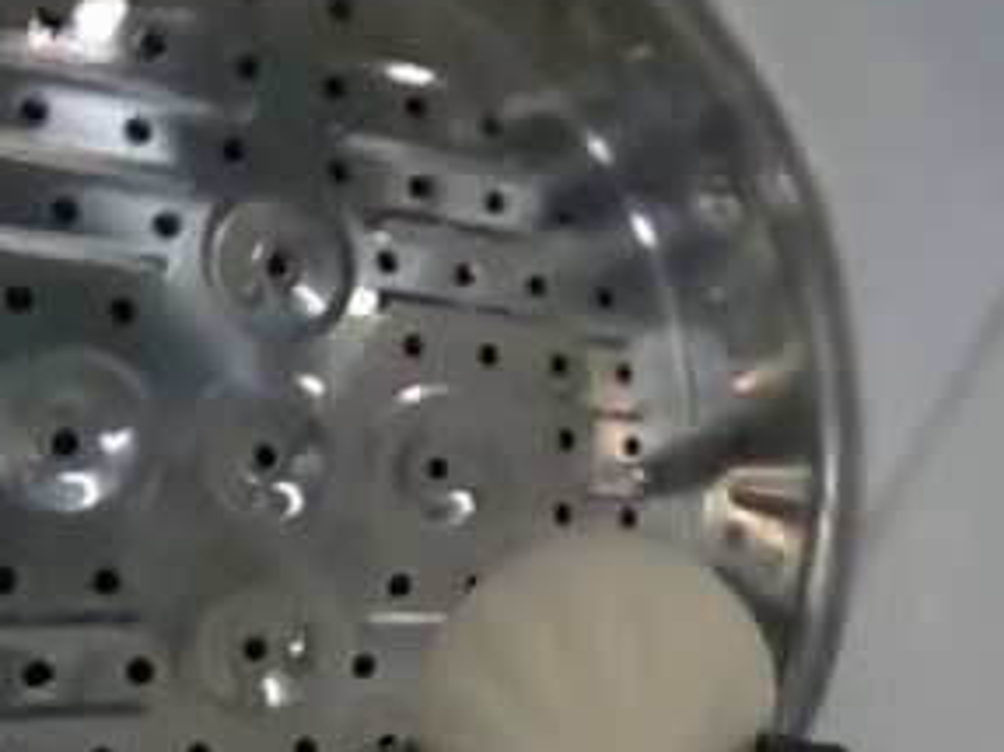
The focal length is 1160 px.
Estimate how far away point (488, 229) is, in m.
0.35
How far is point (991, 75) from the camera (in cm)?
66.0
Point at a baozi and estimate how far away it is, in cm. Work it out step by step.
Position in the image: (592, 704)
Edge pixels: (425, 701), (774, 701)
Apparent size = 774 - 425 = 349 px
True size ≈ 7.2 cm
Depth = focal length · true size / apparent size = 1160 · 7.2 / 349 = 23.9 cm
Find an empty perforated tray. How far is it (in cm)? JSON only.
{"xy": [166, 466], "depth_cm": 29.9}
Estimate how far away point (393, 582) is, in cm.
33.6
